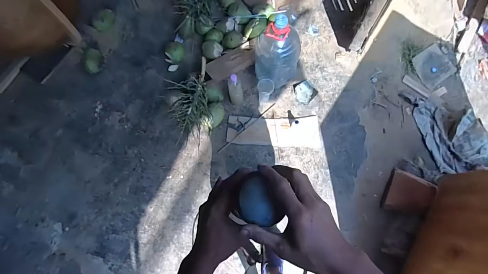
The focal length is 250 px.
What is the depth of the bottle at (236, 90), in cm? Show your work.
Edges: (232, 74), (238, 106)
Real span ≈ 18.0 cm
Span in the image = √((238 - 232)² + (106 - 74)²) = 33 px
Depth = focal length × real span / span in the image = 250 × 18.0 / 33 = 136.4 cm
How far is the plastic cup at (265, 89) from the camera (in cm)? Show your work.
Edges: (265, 78), (265, 102)
Real span ≈ 13.9 cm
Span in the image = 102 - 78 = 24 px
Depth = focal length × real span / span in the image = 250 × 13.9 / 24 = 144.8 cm
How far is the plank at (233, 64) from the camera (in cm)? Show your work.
Edges: (208, 75), (254, 50)
Real span ≈ 32.0 cm
Span in the image = √((254 - 208)² + (75 - 50)²) = 52 px
Depth = focal length × real span / span in the image = 250 × 32.0 / 52 = 153.8 cm
